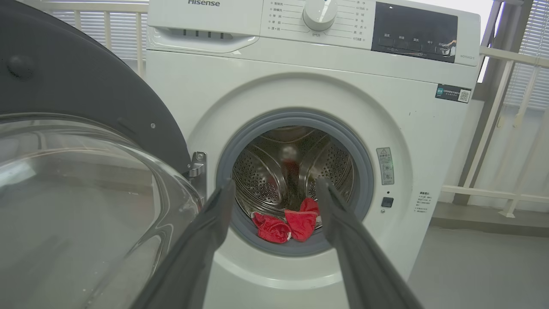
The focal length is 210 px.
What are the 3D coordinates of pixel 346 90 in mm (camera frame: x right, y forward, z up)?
(132, 378, 106)

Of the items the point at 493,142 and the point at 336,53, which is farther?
the point at 493,142

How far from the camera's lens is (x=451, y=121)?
37.6 cm

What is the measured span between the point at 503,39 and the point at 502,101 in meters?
0.412

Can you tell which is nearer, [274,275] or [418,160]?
[418,160]

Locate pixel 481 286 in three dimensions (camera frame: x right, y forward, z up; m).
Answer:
(0.874, 0.822, -0.576)

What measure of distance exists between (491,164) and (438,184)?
140.1 cm

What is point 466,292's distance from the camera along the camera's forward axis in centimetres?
78.8

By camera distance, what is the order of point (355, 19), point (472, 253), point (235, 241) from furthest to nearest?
point (472, 253) → point (235, 241) → point (355, 19)

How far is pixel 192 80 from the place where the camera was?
1.213 feet

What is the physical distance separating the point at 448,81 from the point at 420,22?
11.5cm

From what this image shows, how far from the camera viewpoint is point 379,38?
1.153 feet

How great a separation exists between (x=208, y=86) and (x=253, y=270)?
1.382 feet

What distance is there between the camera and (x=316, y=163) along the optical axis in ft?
2.451

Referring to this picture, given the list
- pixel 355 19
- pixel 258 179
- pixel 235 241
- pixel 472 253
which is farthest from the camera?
pixel 472 253

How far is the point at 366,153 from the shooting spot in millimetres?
414

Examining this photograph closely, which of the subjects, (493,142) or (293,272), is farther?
(493,142)

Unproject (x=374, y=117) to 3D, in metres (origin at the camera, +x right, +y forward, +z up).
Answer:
(0.189, 0.391, 0.060)

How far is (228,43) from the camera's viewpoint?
358 mm

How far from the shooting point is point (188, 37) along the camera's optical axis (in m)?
0.359

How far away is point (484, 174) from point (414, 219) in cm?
141.0

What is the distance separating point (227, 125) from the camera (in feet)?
1.330

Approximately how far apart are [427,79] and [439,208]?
56.41 inches
